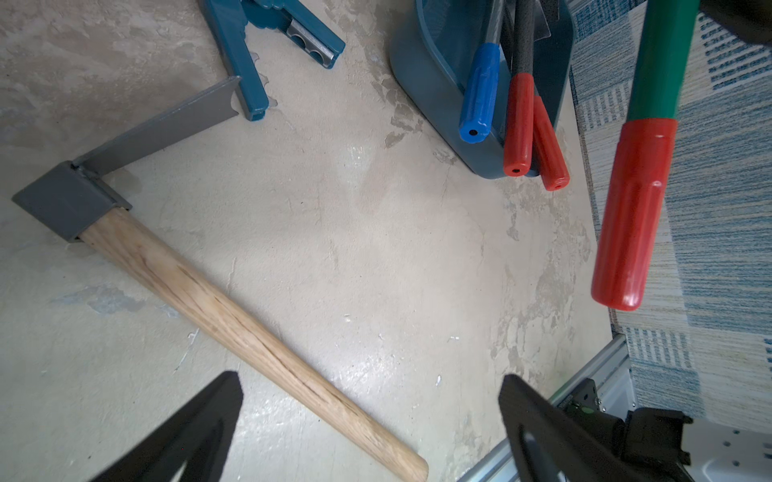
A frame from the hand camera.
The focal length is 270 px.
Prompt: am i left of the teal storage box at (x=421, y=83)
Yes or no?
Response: Yes.

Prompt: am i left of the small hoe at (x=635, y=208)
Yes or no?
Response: Yes.

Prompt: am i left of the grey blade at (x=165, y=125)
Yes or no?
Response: No.

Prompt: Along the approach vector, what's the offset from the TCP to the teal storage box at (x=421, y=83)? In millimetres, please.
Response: 265 millimetres forward.

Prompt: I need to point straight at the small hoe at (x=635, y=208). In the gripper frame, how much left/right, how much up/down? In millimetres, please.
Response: In the tool frame, pointing the fingers straight at the small hoe at (x=635, y=208) calls for a shift of 168 millimetres right and 24 millimetres up.

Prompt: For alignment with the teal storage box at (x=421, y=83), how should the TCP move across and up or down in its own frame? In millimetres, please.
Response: Move the gripper 51 millimetres right and 93 millimetres up.

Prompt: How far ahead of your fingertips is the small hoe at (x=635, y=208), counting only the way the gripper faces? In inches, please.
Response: 3.9 inches in the pointing direction.

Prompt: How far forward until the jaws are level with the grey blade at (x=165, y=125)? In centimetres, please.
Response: 11.2 centimetres in the pointing direction.

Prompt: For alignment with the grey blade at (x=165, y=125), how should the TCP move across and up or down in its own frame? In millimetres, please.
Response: The in-plane displacement from the gripper axis to the grey blade at (x=165, y=125) amounts to 127 millimetres left and 69 millimetres up.

